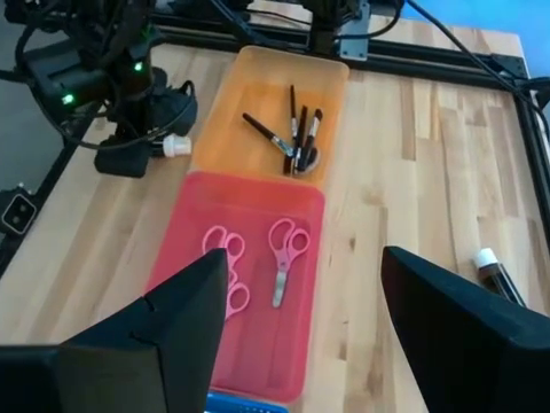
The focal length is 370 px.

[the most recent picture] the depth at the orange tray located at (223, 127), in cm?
Its depth is about 61.4 cm.
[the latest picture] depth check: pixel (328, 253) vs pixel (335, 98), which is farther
Pixel (335, 98) is the farther one.
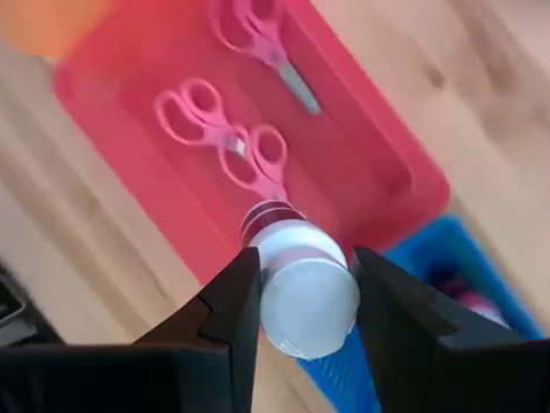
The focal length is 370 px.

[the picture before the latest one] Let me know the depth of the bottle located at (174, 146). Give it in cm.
Looks like 57.4 cm.
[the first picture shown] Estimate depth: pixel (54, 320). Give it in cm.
I'd say 45.5 cm.
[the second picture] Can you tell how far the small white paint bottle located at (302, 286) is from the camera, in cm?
Around 9.4 cm.
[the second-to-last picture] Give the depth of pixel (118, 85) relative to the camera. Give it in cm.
It's 42.7 cm away.
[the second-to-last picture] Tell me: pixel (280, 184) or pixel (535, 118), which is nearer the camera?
Pixel (280, 184) sits closer.
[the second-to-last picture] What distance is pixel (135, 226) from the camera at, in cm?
52.5 cm, roughly.
